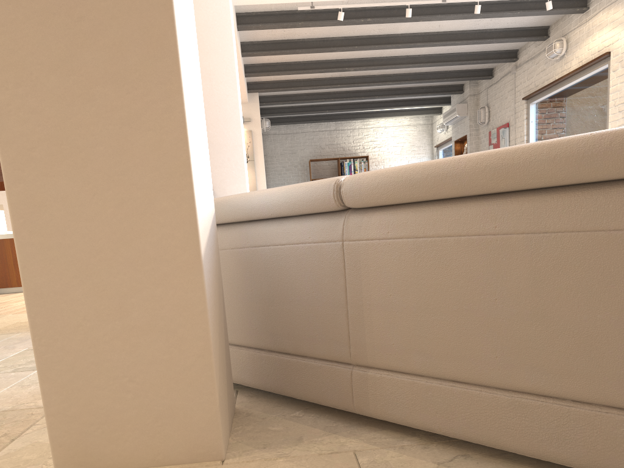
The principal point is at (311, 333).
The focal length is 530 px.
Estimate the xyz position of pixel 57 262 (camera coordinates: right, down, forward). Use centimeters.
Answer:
(-63, -17, 131)

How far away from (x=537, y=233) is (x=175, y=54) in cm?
92

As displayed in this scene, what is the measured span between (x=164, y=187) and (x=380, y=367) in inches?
29.0

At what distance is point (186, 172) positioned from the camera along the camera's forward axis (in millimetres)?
1294

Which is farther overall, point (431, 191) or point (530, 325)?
point (431, 191)

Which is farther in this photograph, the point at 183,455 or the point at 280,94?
the point at 280,94

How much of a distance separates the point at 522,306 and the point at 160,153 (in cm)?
91

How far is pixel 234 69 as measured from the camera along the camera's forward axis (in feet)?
15.5

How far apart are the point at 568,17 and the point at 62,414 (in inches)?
303

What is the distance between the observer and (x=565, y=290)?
1.09m

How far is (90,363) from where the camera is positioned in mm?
1359

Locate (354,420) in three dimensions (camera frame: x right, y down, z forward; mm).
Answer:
(133, 273, 1663)

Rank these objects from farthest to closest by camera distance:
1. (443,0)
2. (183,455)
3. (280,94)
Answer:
(280,94), (443,0), (183,455)

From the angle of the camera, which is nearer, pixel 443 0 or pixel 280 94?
pixel 443 0

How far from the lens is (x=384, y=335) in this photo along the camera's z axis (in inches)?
57.0

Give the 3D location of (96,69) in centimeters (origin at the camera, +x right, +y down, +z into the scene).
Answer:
(-50, -61, 124)

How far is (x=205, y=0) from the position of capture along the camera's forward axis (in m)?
4.60

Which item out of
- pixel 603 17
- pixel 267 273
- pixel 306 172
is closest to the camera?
pixel 267 273

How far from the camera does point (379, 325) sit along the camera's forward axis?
145 centimetres

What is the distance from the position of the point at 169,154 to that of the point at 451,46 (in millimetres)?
7628

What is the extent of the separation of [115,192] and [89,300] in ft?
0.90

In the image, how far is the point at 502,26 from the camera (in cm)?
692

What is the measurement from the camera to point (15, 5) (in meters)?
1.20
